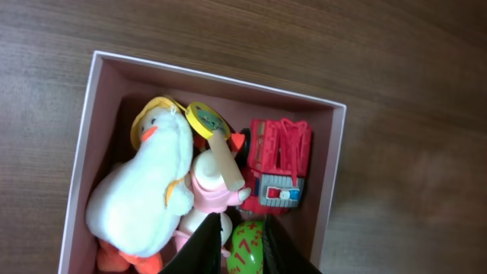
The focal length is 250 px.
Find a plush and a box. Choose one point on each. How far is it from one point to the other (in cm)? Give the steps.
Plush: at (142, 198), depth ≈ 19.0 cm
Box: at (105, 139), depth ≈ 20.8 cm
Difference in the image plane ≈ 6.0 cm
Depth difference = 20.8 - 19.0 = 1.8 cm
Straight-line distance = √(difference in the image plane² + depth difference²) = √(6.0² + 1.8²) = 6.3 cm
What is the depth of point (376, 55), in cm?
32.2
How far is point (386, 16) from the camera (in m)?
0.325
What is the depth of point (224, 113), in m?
0.273
